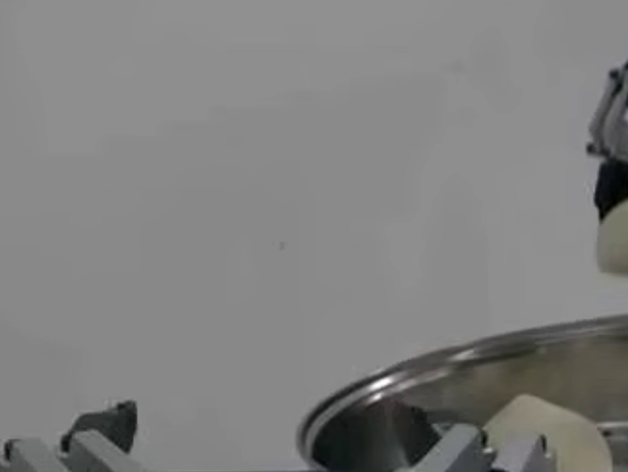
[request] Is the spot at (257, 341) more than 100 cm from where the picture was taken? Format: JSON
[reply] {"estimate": false}
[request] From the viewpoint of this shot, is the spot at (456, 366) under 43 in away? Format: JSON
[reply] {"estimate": true}
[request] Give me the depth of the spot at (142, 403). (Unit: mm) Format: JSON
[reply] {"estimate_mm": 596}
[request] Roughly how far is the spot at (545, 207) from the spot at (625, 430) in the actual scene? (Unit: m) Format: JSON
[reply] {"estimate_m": 0.304}
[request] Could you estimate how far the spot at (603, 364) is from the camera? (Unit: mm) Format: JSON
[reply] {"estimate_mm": 462}
